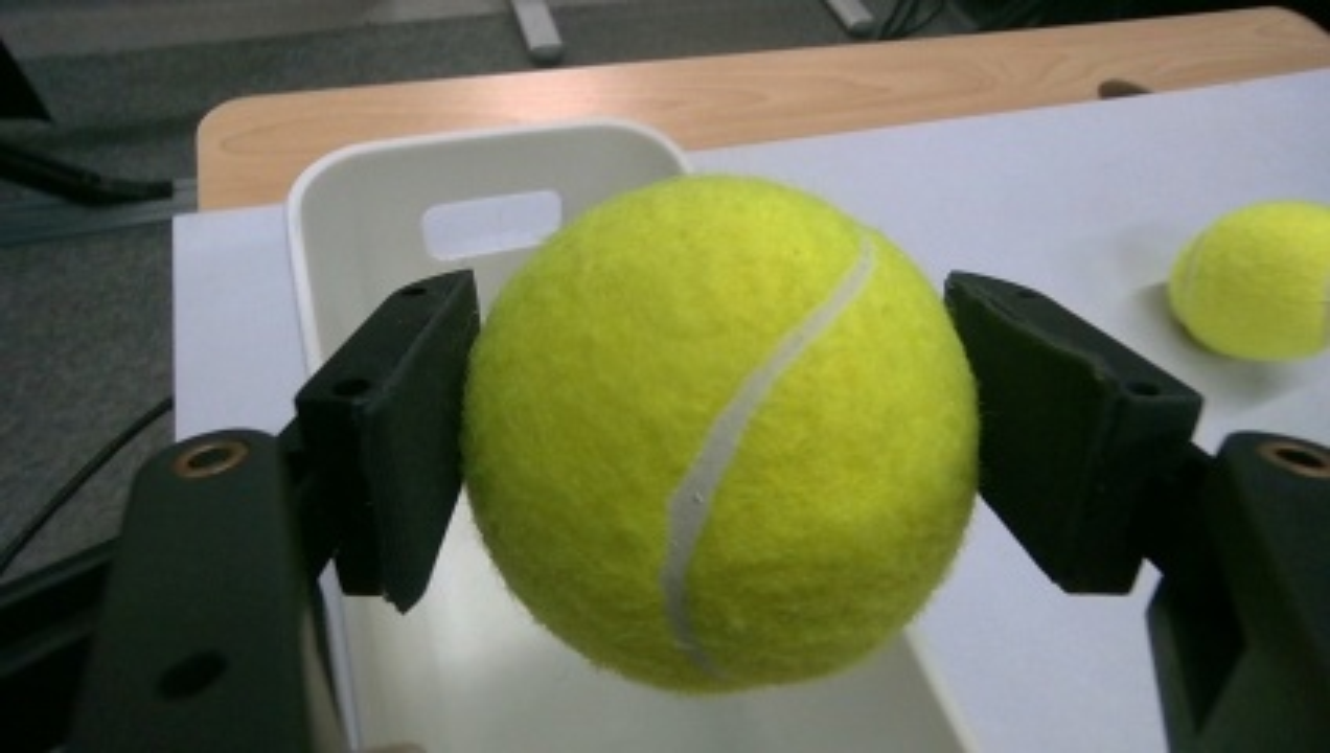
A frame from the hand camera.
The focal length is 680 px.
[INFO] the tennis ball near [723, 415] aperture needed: 6.6 cm
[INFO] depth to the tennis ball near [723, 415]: 7.4 cm
